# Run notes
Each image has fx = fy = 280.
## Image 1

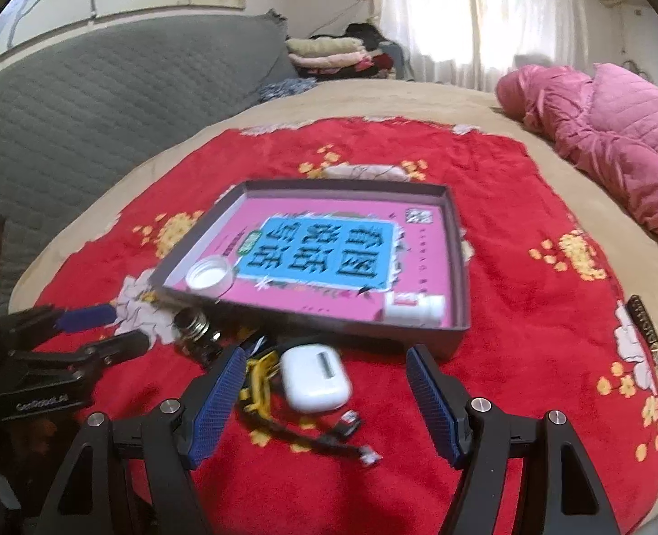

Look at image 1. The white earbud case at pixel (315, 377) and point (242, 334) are 94 mm apart.
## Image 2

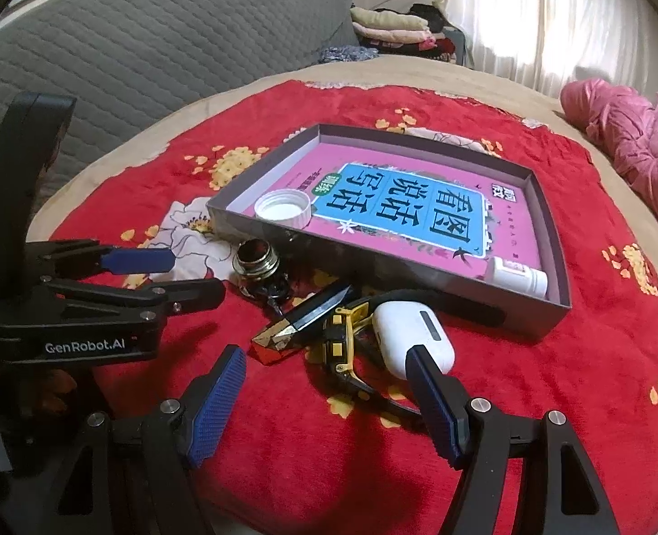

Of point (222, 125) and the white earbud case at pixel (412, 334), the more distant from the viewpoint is point (222, 125).
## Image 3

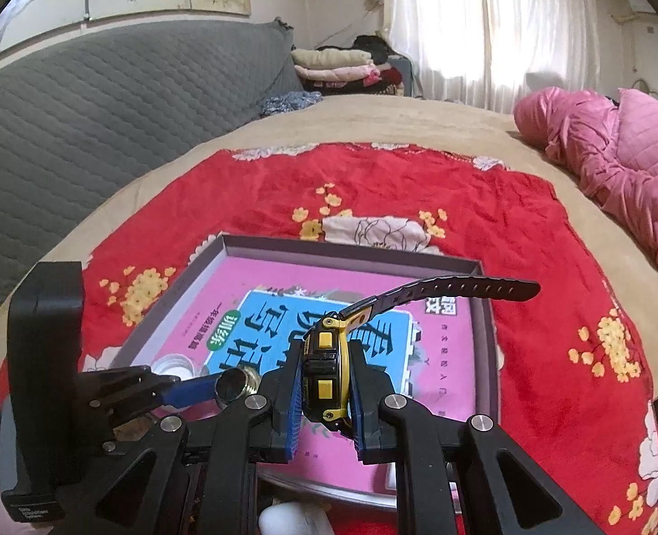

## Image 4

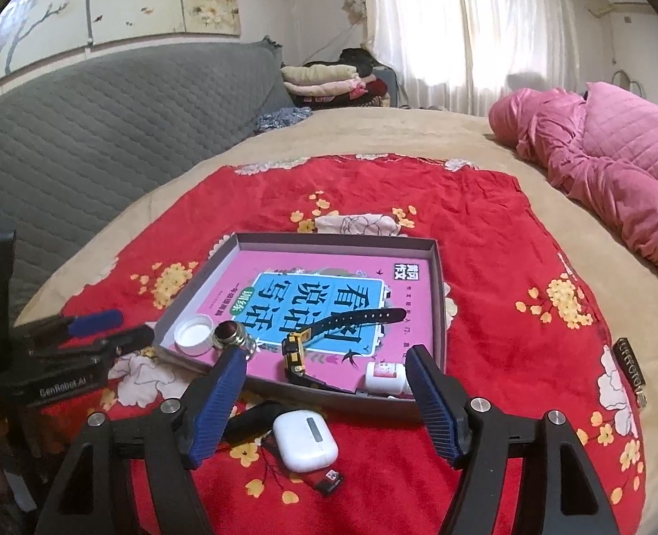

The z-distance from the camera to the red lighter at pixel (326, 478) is 171 mm.
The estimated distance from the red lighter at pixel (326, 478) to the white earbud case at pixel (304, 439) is 38 mm.
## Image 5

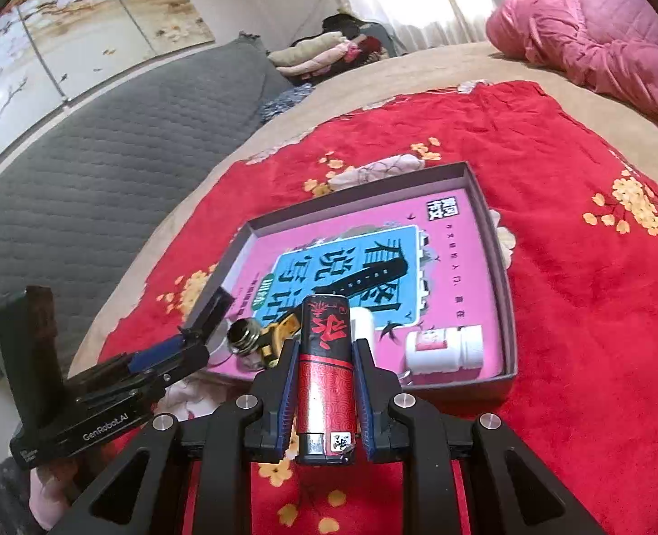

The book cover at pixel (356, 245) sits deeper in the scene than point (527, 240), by 92 mm.
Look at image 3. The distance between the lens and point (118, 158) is 597 mm.
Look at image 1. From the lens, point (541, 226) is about 307 mm away.
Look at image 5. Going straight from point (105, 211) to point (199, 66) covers 899 mm.
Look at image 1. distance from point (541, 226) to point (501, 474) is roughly 383 mm
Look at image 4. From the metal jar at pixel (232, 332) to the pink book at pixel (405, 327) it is 174 mm.
